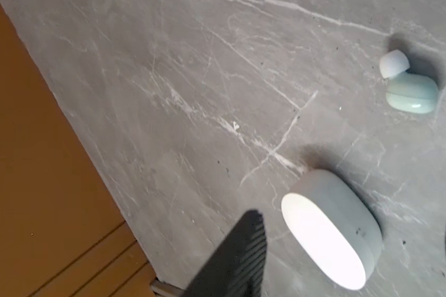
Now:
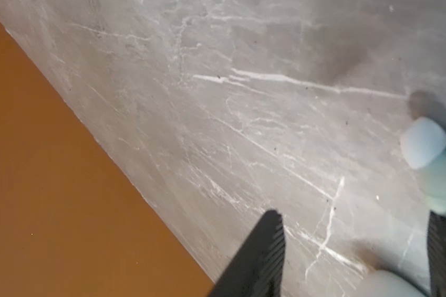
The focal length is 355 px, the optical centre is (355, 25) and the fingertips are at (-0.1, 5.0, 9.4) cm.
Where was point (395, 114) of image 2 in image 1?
[377, 46]
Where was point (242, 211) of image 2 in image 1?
[196, 120]
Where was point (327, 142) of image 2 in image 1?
[313, 62]
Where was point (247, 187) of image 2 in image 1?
[214, 97]
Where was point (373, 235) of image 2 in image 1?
[325, 139]
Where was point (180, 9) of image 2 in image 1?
out of view
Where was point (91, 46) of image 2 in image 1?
out of view
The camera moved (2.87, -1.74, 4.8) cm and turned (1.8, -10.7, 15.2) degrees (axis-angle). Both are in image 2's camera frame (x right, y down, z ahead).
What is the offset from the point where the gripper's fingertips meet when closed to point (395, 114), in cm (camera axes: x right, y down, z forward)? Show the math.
Same point in image 1: (377, 46)
Lens distortion: small
Corrected for the turn = (377, 46) rotated by (-1.8, 10.7, -15.2) degrees = (451, 42)
Shift in y = 42 - 114 = -72 px
Pixels from centre = 42 - 25 = 17 px
Depth = (focal length * move down - pixels from centre * move ahead) / shift = (355 * (-1.74) - 17 * 4.8) / (-72) = (-617.7 - 81.6) / (-72) = -699.3 / (-72) = 9.7 cm
Right of the camera = (x - centre x) * depth / focal length = (395 - 355) * 9.7 / 355 = 1.1 cm
Down from the camera = (y - centre y) * depth / focal length = (114 - 25) * 9.7 / 355 = 2.4 cm
From the fingertips = (right, down, depth) - fingertips = (1.1, 2.4, 9.7) - (-0.1, 5.0, 9.4) = (1.2, -2.6, 0.3) cm
Between the fingers? no
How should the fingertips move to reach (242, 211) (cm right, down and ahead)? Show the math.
Same point in image 1: (196, 120)
Lens distortion: small
Corrected for the turn = (196, 120) rotated by (-1.8, 10.7, -15.2) degrees = (298, 155)
Shift in x = 298 - 242 = 56 px
Pixels from centre = 298 - 355 = -57 px
Depth = (focal length * move right - pixels from centre * move ahead) / shift = (355 * 2.87 - (-57) * 4.8) / 56 = (1018.85 - (-273.6)) / 56 = 1292.45 / 56 = 23.1 cm
Right of the camera: about -7.3 cm
Down from the camera: about 11.3 cm
From the fingertips = (right, down, depth) - fingertips = (-7.3, 11.3, 23.1) - (-0.1, 5.0, 9.4) = (-7.2, 6.3, 13.7) cm
Between the fingers? no
